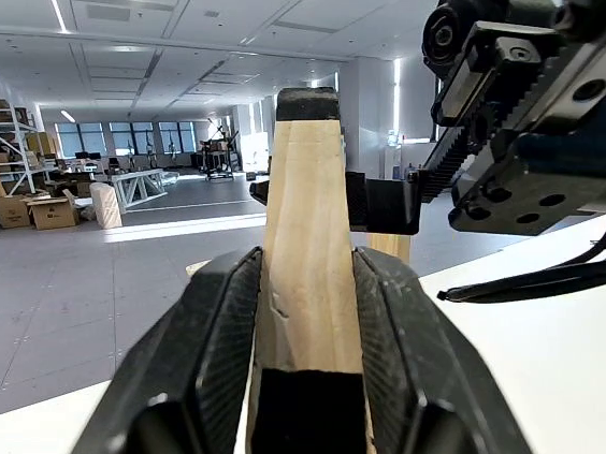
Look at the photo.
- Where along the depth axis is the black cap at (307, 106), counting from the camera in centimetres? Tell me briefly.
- The camera is 12.8 cm from the black cap at (307, 106).
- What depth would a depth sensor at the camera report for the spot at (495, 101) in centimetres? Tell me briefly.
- Somewhere near 11.0 cm.
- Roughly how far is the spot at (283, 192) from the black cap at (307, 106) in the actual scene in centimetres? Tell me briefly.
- The distance is about 4.1 cm.
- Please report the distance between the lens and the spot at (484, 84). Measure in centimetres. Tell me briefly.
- Maybe 11.4 cm.
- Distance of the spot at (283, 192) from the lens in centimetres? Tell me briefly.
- Depth: 11.0 cm.
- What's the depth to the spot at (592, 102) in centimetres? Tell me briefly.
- Around 8.2 cm.
